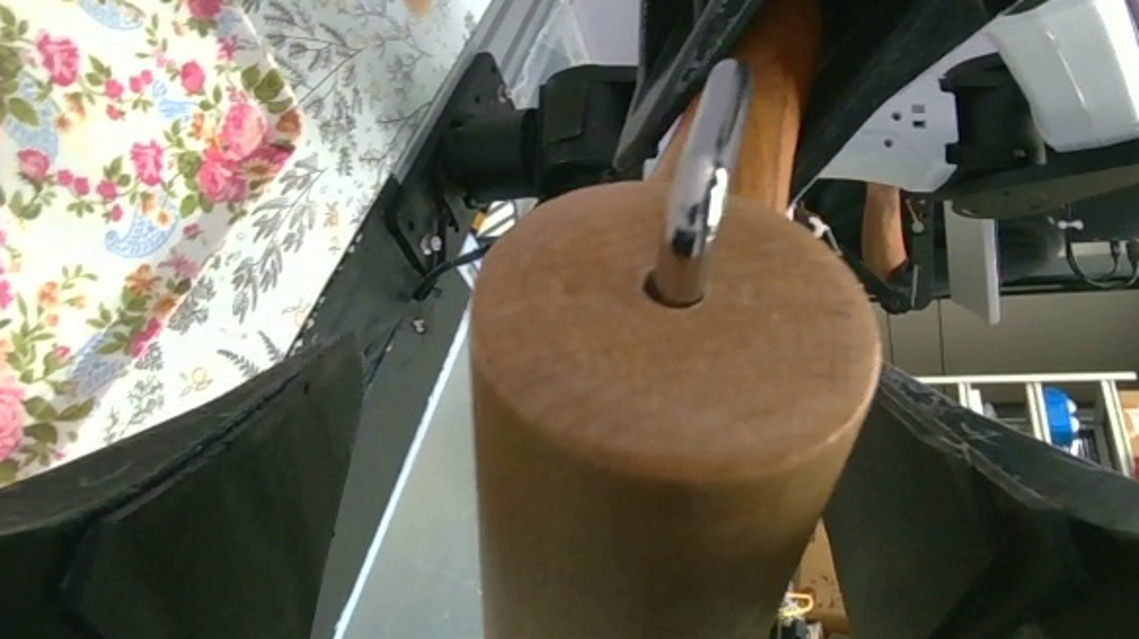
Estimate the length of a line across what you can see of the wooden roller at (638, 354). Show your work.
Actual size ≈ 3.9 cm
Endpoints: (471, 363), (877, 343)
Apparent size = √((877 - 471)² + (363 - 343)²) = 406 px
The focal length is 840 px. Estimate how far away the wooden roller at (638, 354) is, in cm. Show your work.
Distance = focal length · actual size / apparent size = 840 · 3.9 / 406 = 8.1 cm
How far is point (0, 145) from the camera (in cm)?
30.2
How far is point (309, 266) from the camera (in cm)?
45.9
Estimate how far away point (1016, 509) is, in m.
0.073
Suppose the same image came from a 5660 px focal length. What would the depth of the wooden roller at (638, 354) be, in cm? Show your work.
Distance = focal length · actual size / apparent size = 5660 · 3.9 / 406 = 54.4 cm
